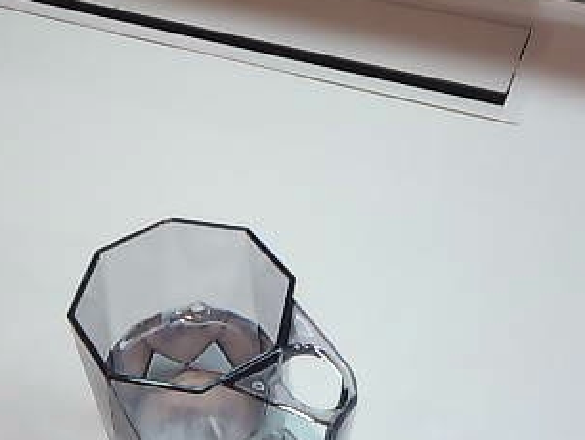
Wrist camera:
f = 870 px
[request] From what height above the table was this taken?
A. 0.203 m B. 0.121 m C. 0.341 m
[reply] C.
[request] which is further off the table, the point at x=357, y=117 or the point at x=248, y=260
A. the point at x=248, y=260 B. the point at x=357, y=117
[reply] A.
